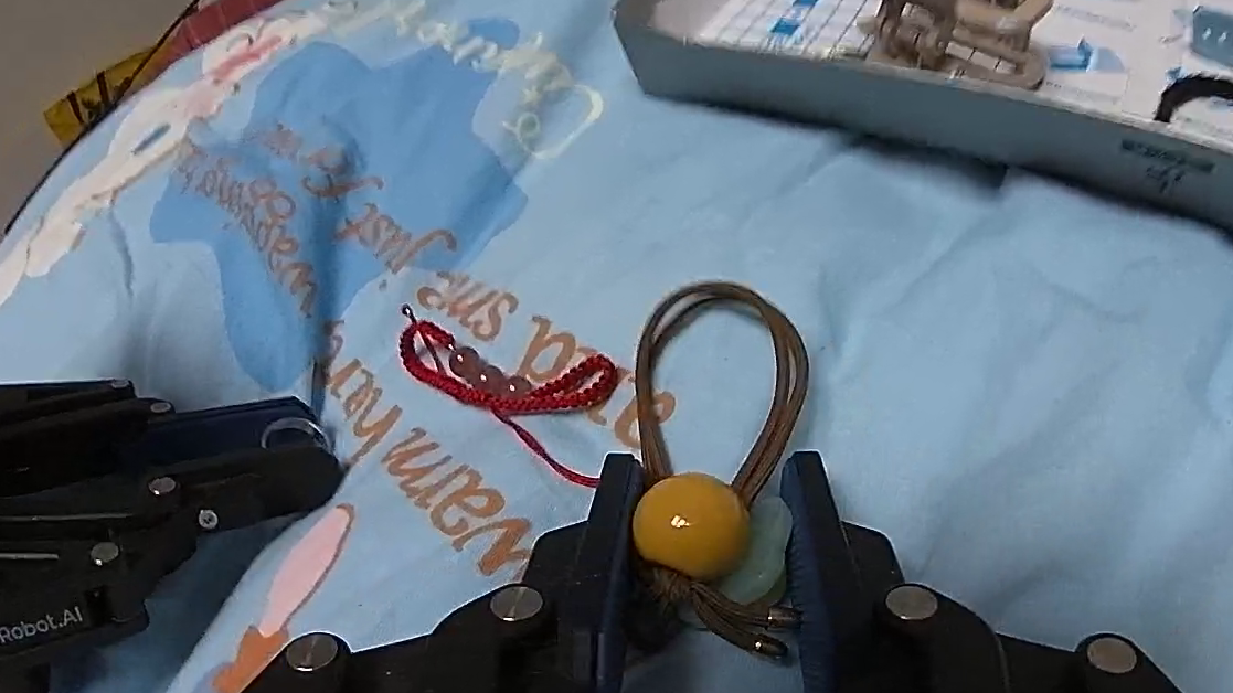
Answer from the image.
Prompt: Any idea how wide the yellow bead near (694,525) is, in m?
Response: Probably around 0.017 meters.

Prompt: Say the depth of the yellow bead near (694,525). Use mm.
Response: Looks like 94 millimeters.

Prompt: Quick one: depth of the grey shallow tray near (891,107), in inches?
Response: Maybe 6.9 inches.

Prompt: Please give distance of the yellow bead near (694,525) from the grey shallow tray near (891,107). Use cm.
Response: My estimate is 12.8 centimeters.

